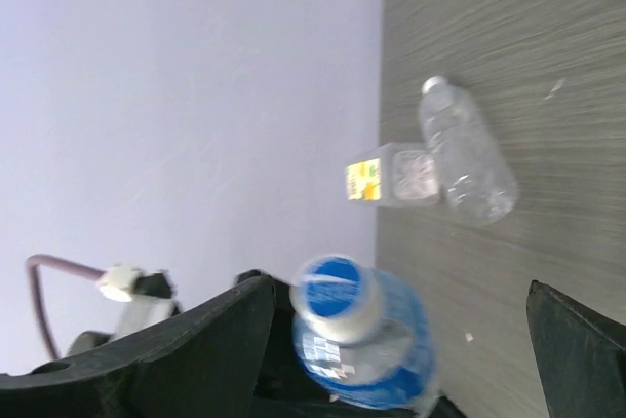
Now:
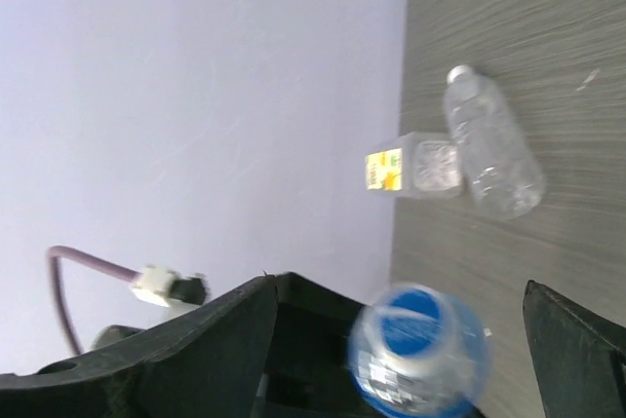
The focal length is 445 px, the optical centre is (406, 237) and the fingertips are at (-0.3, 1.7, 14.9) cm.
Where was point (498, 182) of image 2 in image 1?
[472, 189]
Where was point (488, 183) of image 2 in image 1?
[463, 190]
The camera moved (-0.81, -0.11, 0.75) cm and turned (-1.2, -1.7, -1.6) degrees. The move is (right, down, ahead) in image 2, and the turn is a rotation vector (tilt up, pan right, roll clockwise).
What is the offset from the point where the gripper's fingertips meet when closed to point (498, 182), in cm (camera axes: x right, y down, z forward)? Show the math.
Match in image 1: (472, 189)
Lens distortion: small, but the point shifts too little to triangulate reliably
Estimated depth ~ 38.6 cm
Right of the camera = (x - centre x) * depth / focal length = (498 - 406) * 38.6 / 445 = 8.0 cm
Down from the camera = (y - centre y) * depth / focal length = (182 - 237) * 38.6 / 445 = -4.8 cm
Offset = (right, down, depth) - fingertips = (8.0, -4.8, 38.6) - (-0.3, 1.7, 14.9) = (8.3, -6.5, 23.7) cm
Between the fingers? no
